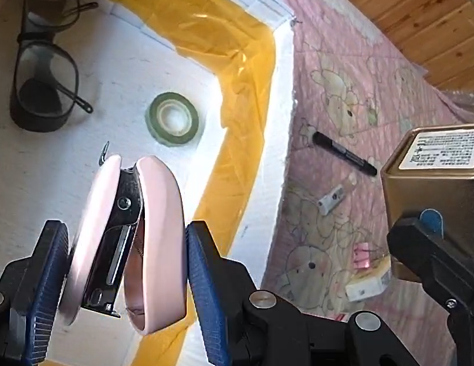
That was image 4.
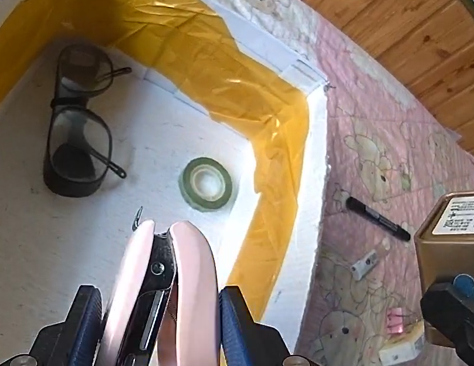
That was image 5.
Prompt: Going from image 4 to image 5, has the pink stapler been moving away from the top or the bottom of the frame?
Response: the top

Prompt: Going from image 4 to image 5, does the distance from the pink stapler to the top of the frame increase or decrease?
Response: increase

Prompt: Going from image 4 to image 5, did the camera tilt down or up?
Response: up

